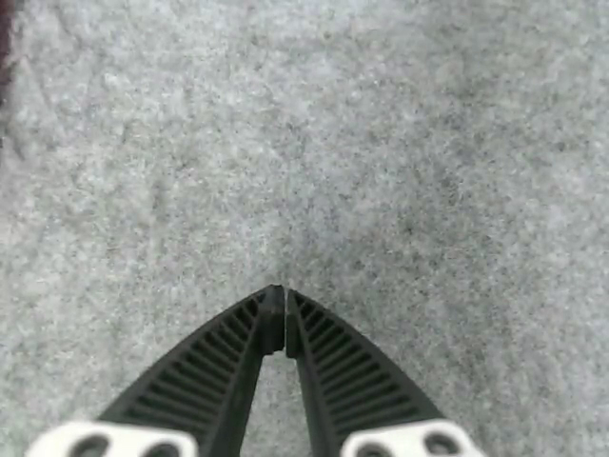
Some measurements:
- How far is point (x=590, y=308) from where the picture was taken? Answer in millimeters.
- 135 mm
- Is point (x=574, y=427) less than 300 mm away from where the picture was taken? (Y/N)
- Y
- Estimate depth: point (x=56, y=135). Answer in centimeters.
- 14.5 cm
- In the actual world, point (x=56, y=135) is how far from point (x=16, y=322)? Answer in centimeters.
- 6.3 cm
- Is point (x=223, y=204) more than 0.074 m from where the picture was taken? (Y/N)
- Y
